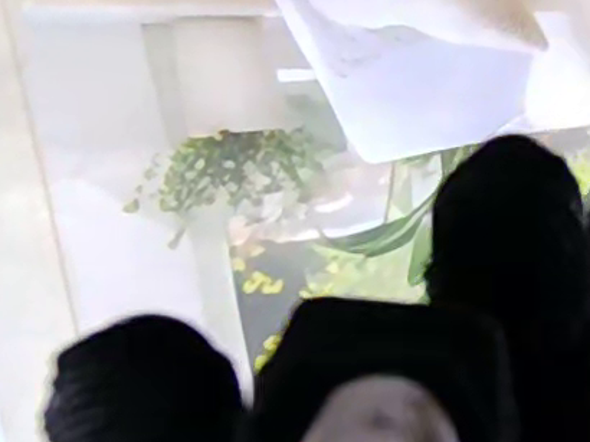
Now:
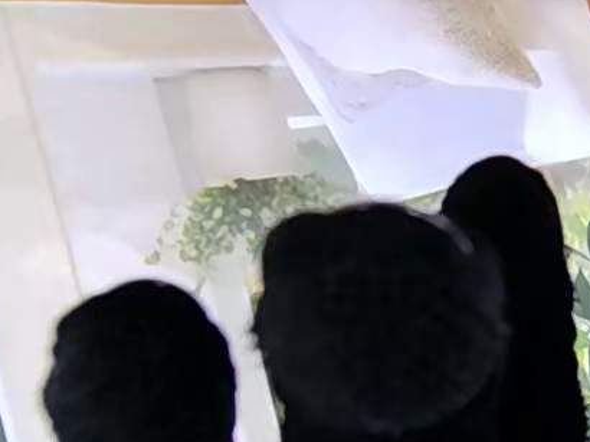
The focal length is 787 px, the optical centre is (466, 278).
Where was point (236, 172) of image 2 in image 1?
[222, 123]
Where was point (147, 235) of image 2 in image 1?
[127, 183]
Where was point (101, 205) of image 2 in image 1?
[81, 150]
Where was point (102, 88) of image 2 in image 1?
[88, 32]
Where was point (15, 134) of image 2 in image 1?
out of view
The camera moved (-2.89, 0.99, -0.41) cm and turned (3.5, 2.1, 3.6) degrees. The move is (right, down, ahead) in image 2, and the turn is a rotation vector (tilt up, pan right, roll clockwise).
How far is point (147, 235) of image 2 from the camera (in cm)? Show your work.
In image 1: (127, 183)
Lens distortion: small
Corrected for the turn = (127, 183) rotated by (-3.5, -2.1, -3.6) degrees = (90, 253)
Shift in x = 90 - 147 = -57 px
Pixels from centre = 90 - 466 = -376 px
Depth = (focal length * move right - pixels from centre * move ahead) / shift = (787 * (-2.89) - (-376) * (-0.41)) / (-57) = (-2274.43 - 154.16) / (-57) = -2428.59 / (-57) = 42.6 cm
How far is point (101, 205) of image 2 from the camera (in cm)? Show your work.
In image 1: (81, 150)
Lens distortion: small
Corrected for the turn = (81, 150) rotated by (-3.5, -2.1, -3.6) degrees = (42, 222)
Shift in x = 42 - 101 = -59 px
Pixels from centre = 42 - 466 = -424 px
Depth = (focal length * move right - pixels from centre * move ahead) / shift = (787 * (-2.89) - (-424) * (-0.41)) / (-59) = (-2274.43 - 173.84) / (-59) = -2448.27 / (-59) = 41.5 cm
